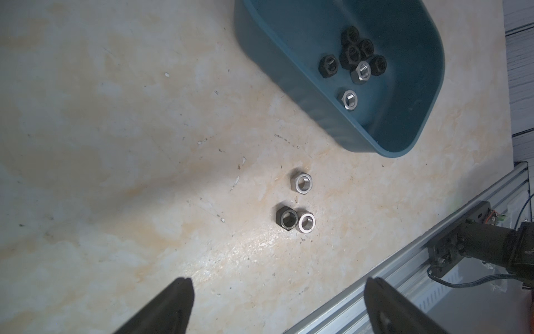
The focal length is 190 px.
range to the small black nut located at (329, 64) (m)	0.234
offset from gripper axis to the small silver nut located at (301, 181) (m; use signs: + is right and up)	(0.035, -0.023)
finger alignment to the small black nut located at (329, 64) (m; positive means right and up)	(0.070, 0.100)
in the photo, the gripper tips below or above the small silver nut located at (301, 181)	below
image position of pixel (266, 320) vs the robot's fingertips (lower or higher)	lower
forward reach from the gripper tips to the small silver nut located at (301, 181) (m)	0.144
